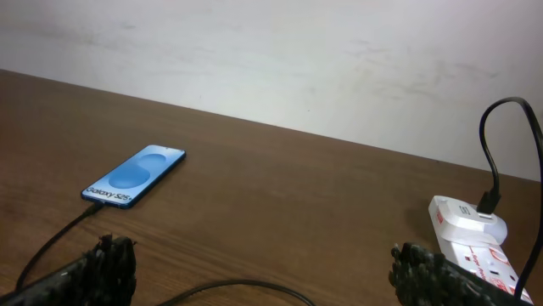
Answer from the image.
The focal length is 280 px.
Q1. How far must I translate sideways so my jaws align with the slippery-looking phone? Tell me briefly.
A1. Just about 208 mm left.

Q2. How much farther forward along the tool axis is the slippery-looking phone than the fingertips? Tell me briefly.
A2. Approx. 244 mm.

